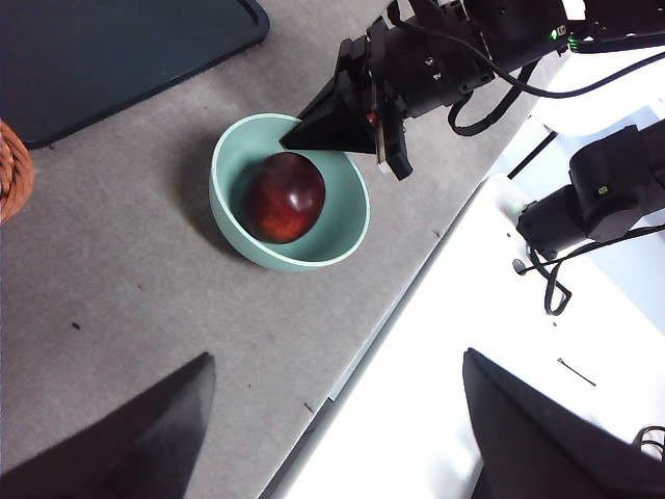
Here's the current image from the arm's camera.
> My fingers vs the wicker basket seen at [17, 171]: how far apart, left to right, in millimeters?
165 left
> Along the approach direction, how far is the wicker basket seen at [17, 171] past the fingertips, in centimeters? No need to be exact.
13
